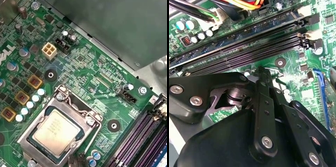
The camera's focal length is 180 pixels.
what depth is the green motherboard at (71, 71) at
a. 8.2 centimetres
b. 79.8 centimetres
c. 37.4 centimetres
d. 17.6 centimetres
d
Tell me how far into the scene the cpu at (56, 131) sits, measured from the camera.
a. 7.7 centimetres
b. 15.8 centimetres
b
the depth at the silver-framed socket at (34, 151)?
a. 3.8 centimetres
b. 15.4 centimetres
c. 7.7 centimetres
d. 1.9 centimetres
b
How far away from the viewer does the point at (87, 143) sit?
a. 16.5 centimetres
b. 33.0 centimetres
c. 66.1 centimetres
a
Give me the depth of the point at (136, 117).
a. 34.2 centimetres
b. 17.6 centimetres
b
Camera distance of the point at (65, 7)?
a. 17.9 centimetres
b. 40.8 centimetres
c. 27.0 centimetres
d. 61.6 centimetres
a
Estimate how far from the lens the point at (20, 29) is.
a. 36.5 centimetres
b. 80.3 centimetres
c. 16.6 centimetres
c
